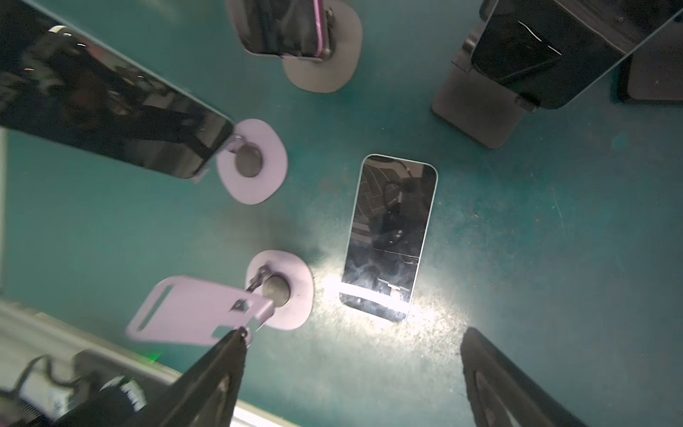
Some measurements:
Which way, right or left, is the wrong direction to pan the camera to centre the purple stand @ column 196, row 309? Right
If the camera rolled a full turn around its lens axis, which side of the image would the purple stand @ column 196, row 309 be on, right or left? Left
